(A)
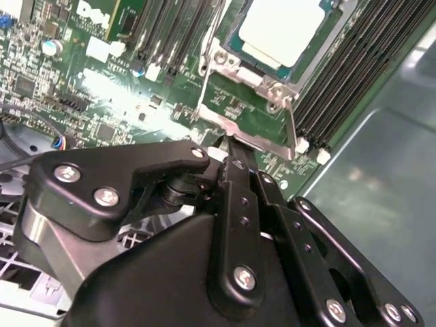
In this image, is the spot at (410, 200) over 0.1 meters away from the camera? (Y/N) Y
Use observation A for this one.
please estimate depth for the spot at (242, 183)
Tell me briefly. Roughly 0.114 meters.
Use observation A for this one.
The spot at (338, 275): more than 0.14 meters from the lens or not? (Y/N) N
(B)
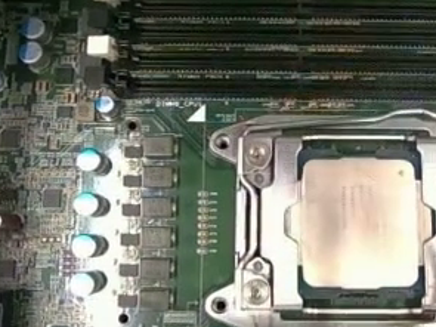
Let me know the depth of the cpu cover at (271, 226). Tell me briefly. Close to 0.197 meters.
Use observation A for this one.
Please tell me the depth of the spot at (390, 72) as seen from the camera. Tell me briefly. Depth: 0.190 meters.
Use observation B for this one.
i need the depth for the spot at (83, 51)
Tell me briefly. It's roughly 0.218 meters from the lens.
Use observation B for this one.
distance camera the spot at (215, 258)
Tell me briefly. I'd say 0.203 meters.
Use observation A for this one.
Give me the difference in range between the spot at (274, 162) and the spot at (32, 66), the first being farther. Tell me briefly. The spot at (274, 162) is 0.046 meters farther back.
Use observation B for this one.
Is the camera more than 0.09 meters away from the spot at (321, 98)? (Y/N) Y
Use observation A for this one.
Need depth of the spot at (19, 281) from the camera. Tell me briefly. Maybe 0.168 meters.
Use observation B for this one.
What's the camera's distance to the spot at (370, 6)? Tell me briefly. I'd estimate 0.208 meters.
